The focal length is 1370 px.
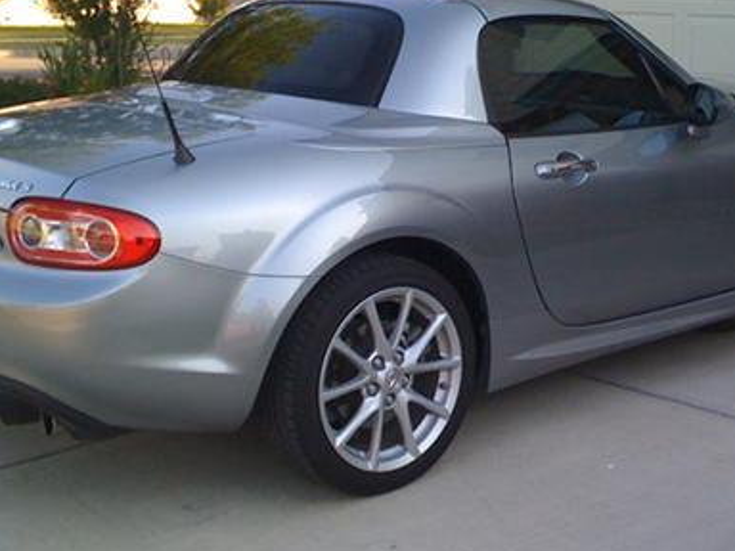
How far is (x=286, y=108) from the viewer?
461 cm

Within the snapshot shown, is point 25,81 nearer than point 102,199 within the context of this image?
No

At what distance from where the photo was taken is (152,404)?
3.92 metres

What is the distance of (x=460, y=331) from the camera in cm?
446

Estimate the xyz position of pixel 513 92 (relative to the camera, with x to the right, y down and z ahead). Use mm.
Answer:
(516, -644, 4797)

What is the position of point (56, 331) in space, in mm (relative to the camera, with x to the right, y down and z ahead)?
(-864, 157, 3819)

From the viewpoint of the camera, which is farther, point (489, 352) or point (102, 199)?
point (489, 352)

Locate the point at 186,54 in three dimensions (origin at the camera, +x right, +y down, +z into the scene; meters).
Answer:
(-0.74, -0.90, 5.56)

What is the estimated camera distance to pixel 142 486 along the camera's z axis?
15.0 ft

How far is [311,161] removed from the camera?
4.11 meters

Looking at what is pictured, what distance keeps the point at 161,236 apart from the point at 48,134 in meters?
0.81

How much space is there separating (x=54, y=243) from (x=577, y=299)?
73.7 inches

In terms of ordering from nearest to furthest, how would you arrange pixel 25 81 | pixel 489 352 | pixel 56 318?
pixel 56 318 → pixel 489 352 → pixel 25 81

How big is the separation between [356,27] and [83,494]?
1868 mm

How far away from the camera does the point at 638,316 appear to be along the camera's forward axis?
505 centimetres

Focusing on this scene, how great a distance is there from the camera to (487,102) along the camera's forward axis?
4.69 meters

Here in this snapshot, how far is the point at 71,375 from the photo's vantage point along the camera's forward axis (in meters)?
3.86

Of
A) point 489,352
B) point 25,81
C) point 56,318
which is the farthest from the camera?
point 25,81

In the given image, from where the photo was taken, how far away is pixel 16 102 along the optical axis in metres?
13.1

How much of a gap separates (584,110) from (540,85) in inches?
8.2

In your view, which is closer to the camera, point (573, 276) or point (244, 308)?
point (244, 308)

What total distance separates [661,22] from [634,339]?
4.44m

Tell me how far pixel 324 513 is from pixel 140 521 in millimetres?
575
